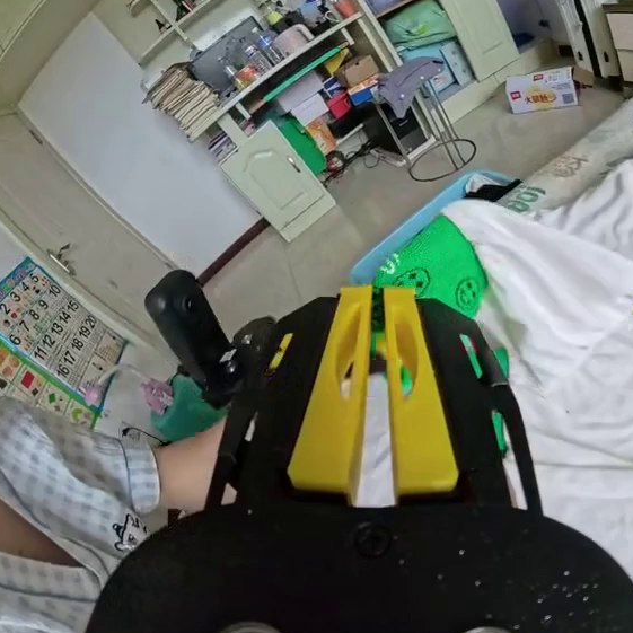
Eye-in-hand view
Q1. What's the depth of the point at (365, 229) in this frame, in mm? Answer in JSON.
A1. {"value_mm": 1939}

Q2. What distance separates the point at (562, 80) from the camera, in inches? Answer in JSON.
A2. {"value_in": 48.5}

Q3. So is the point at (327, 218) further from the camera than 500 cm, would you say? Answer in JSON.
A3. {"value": false}

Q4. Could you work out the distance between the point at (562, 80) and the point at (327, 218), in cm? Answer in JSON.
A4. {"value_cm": 195.2}

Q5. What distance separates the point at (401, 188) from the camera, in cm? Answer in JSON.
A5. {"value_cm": 196.8}

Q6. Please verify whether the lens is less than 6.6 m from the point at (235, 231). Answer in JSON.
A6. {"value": true}

